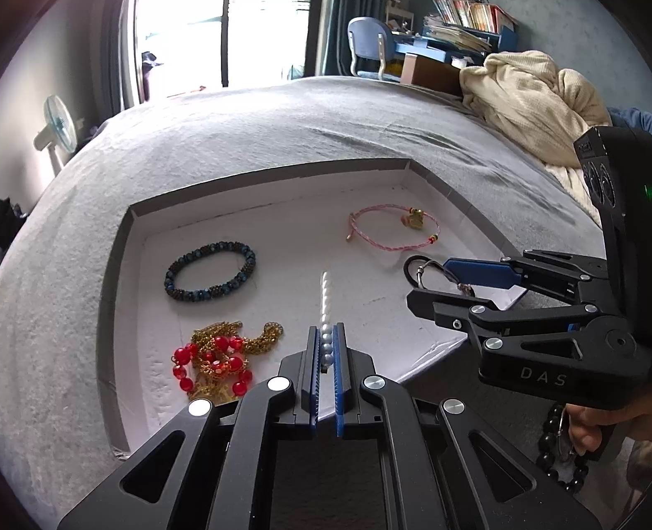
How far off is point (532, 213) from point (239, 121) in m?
0.542

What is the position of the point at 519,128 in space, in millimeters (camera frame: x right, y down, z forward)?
(727, -521, 655)

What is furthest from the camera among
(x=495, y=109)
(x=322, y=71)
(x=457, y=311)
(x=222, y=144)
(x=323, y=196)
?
(x=322, y=71)

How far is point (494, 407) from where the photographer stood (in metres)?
0.118

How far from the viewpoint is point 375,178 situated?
0.263 m

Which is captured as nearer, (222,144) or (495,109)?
(222,144)

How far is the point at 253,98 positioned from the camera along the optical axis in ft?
1.849

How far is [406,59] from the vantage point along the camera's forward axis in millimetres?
847

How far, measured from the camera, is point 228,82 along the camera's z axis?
1864 mm

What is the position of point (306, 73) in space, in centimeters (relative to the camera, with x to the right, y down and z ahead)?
(-18.7, -181.6, 192.7)

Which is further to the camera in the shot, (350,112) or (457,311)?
(350,112)

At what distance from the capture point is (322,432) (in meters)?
0.108

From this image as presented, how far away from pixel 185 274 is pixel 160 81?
2.926m

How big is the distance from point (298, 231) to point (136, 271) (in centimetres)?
13.7

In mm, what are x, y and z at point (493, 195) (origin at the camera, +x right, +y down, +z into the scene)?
(250, -107, 315)

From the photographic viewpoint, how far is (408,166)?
0.883 ft

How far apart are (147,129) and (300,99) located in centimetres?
39.4

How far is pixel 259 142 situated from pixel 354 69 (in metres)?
1.354

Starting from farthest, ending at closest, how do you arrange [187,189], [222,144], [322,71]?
[322,71]
[222,144]
[187,189]

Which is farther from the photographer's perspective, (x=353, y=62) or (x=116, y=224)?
(x=353, y=62)

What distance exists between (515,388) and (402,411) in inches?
2.10

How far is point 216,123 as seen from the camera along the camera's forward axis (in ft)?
1.331

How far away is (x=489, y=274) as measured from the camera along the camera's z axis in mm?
150
